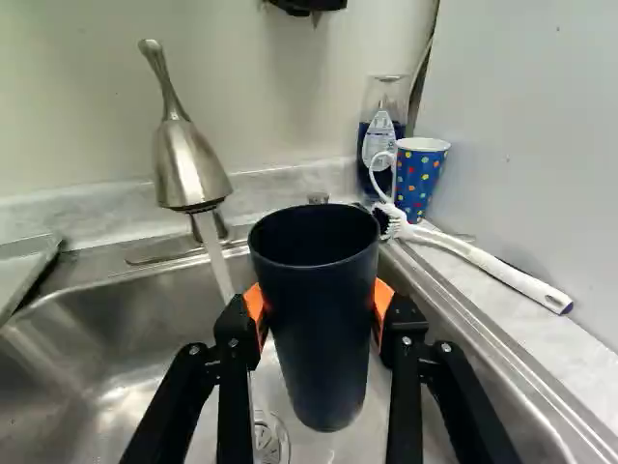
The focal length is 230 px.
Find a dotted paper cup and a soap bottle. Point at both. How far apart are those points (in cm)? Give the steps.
Dotted paper cup: at (420, 179), depth ≈ 39.2 cm
Soap bottle: at (381, 130), depth ≈ 43.0 cm
Gap in the image plane ≈ 11.5 cm
Depth gap = 43.0 - 39.2 = 3.8 cm
Distance = √(gap in the image plane² + depth gap²) = √(11.5² + 3.8²) = 12.1 cm
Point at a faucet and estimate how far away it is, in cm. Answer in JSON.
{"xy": [188, 168], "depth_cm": 15.6}
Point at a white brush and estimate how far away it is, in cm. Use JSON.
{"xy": [483, 261], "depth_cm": 33.6}
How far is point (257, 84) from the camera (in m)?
0.40
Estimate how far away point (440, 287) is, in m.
0.32
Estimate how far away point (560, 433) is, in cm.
18.4
